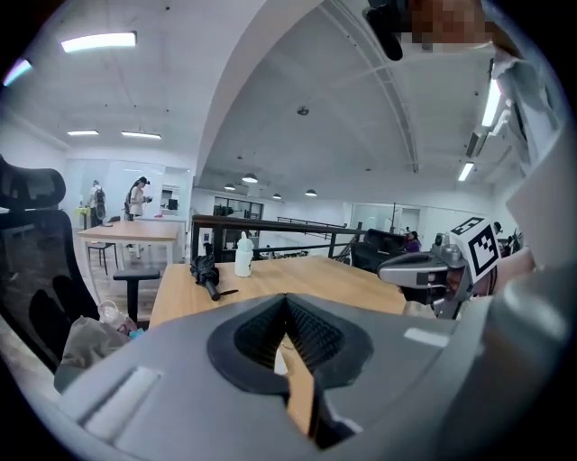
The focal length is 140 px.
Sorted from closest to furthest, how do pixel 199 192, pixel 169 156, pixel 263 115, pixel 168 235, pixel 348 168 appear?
pixel 168 235
pixel 263 115
pixel 169 156
pixel 348 168
pixel 199 192

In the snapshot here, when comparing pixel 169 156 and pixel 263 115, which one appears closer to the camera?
pixel 263 115

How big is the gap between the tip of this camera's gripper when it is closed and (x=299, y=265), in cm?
84.0

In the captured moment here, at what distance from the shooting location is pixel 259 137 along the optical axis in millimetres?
3533

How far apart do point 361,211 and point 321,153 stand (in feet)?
11.97

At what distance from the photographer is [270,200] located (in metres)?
6.94

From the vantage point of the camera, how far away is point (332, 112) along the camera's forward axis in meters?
2.42

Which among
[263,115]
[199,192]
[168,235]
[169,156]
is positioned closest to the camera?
[168,235]

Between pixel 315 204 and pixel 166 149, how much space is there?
700.5 centimetres

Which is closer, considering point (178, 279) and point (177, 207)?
point (178, 279)

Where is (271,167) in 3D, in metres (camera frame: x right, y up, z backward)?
(-0.496, 2.476, -5.378)

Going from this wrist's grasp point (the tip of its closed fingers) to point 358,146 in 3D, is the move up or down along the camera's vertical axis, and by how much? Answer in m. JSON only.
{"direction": "up", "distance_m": 2.487}

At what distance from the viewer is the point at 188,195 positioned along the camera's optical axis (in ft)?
14.57

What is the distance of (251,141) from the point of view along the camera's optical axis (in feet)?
12.31

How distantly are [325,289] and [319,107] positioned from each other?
3.44 m

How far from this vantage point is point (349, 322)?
0.177 ft

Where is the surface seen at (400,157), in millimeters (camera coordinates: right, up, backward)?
(3835, 2299, -3327)

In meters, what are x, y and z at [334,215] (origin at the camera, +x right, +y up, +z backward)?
(2.657, 0.592, -6.757)

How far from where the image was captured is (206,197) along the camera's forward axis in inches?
227.76

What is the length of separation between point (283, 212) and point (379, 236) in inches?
252.42

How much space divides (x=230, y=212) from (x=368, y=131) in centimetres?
608.7

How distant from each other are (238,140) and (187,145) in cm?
203.8

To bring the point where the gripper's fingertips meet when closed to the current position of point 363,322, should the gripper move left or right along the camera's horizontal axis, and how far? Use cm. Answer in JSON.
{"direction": "right", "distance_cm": 3.0}

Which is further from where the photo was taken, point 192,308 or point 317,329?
point 192,308

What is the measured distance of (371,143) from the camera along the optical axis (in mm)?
3147

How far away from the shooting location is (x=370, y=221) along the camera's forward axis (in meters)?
5.73

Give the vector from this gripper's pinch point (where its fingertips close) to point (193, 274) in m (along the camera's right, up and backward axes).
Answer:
(-0.387, -0.146, -0.381)
